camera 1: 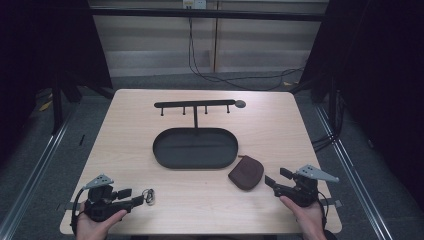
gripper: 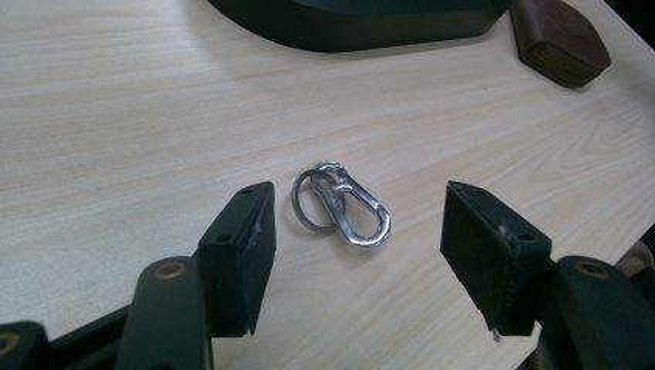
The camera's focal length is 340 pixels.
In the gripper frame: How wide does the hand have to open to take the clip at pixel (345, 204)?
Looks like 3.0 cm.
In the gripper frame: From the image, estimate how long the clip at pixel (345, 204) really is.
4.7 cm.
